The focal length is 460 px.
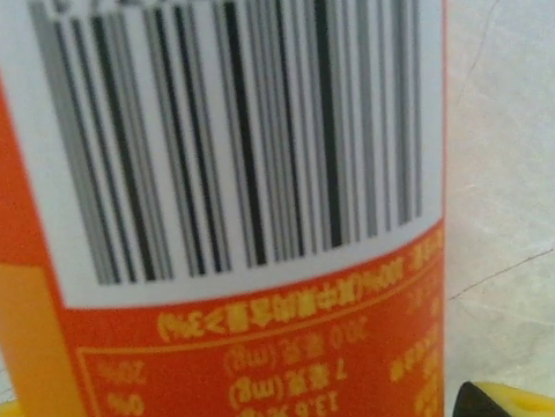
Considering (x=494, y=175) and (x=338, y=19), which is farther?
(x=494, y=175)

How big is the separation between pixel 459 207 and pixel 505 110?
19 mm

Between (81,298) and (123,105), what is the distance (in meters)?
0.01

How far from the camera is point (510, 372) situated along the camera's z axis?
3.73 inches

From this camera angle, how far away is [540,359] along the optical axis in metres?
0.09

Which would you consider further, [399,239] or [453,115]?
[453,115]

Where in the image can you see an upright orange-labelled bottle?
(239, 189)

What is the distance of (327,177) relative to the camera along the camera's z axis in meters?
0.03

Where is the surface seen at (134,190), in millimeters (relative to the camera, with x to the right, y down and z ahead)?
(-10, -1, 32)

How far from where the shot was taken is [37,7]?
2.9 centimetres

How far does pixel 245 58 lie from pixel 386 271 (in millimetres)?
21

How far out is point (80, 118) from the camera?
30 millimetres

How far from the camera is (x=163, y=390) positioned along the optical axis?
3.7 cm

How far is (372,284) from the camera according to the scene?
39mm

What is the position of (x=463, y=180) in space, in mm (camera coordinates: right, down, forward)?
(36, -5, 89)

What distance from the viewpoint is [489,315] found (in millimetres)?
93

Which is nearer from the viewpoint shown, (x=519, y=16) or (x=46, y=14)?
(x=46, y=14)

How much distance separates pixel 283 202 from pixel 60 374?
0.99 inches
